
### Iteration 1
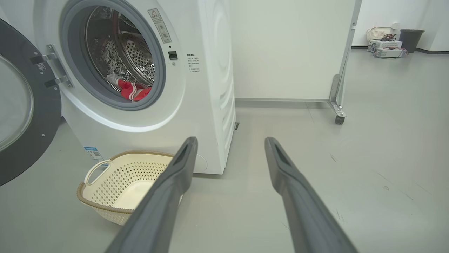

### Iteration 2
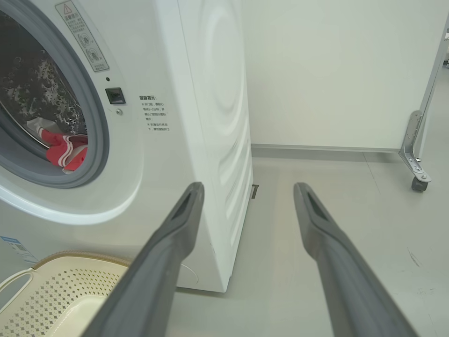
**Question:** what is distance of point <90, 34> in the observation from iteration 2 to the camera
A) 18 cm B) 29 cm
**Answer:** B)

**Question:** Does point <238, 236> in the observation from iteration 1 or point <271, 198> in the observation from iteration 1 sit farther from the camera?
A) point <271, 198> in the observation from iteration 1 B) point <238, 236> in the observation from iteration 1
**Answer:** A)

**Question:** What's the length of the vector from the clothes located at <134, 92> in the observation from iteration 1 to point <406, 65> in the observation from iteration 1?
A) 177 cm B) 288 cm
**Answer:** B)

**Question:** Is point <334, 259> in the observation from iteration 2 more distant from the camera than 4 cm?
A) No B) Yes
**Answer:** B)

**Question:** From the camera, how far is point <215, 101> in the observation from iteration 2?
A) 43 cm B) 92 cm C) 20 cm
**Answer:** A)

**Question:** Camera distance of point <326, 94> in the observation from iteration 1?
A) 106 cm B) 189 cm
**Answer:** A)

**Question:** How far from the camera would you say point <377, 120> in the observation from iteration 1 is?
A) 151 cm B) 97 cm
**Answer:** B)

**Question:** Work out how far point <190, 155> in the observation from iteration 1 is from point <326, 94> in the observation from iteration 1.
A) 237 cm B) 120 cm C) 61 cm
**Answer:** B)

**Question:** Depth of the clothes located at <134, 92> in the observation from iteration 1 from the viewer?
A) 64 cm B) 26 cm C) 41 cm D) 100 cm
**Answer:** A)

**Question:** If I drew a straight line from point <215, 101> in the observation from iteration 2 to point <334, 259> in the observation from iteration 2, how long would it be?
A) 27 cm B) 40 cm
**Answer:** B)

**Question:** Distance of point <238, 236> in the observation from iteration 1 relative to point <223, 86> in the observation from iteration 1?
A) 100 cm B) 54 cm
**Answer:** B)

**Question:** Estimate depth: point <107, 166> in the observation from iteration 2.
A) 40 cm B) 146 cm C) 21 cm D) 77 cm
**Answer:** A)

